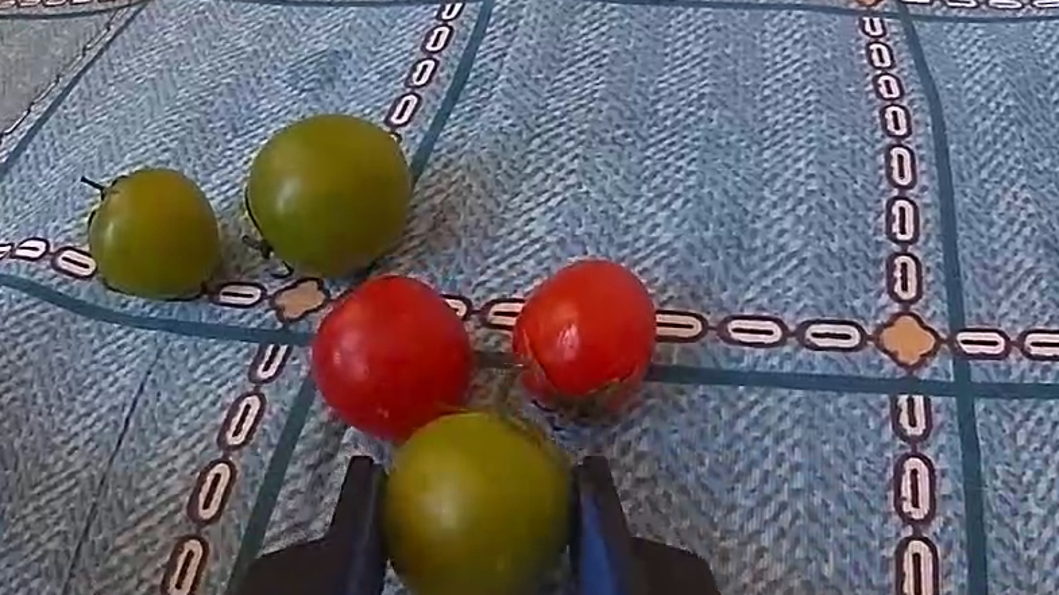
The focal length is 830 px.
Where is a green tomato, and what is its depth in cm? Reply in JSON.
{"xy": [327, 181], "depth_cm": 16.3}
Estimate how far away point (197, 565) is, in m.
0.138
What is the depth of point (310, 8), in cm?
25.7
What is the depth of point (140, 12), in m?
0.266
